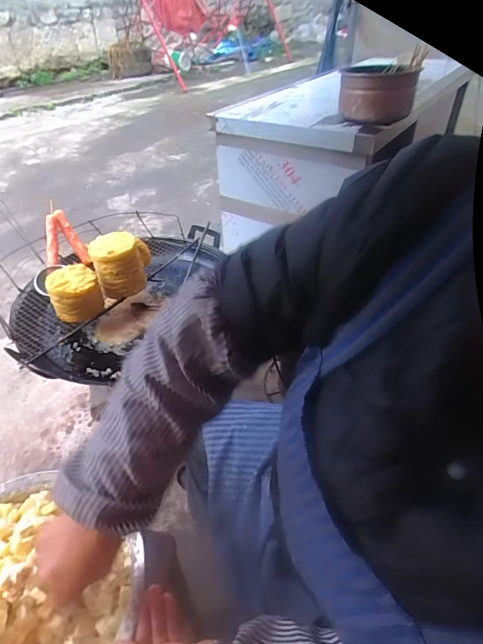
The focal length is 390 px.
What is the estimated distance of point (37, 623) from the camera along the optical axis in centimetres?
42.5

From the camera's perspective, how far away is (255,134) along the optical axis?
141.5 centimetres

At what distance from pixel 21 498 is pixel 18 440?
90.4 centimetres

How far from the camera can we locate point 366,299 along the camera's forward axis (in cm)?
25.6

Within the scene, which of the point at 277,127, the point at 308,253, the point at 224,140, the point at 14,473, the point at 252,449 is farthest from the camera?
the point at 224,140

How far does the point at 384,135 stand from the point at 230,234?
29.03 inches

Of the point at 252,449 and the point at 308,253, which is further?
the point at 252,449

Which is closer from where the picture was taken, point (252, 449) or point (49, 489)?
point (49, 489)

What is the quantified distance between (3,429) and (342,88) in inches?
63.63

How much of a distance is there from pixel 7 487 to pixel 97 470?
0.815 feet

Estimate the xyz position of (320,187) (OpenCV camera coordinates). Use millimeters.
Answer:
(278, -473, 1362)

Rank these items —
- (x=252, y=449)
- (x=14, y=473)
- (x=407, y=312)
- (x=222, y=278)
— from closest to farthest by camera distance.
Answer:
(x=407, y=312)
(x=222, y=278)
(x=252, y=449)
(x=14, y=473)

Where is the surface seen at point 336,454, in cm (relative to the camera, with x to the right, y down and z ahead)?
(6.0, 8.4, 24.3)

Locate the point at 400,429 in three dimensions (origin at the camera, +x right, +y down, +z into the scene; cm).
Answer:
(9.0, 6.0, 21.7)

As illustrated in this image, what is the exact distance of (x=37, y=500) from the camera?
1.692ft

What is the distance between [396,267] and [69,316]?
2.645 ft

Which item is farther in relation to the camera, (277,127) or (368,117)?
(277,127)

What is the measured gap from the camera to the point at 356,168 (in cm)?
126.9

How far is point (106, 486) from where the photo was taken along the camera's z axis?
0.370 meters

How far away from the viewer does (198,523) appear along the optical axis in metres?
1.086

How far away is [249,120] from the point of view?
1.407 m

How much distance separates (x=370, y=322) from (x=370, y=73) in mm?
1342

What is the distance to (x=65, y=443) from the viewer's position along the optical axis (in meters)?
1.279
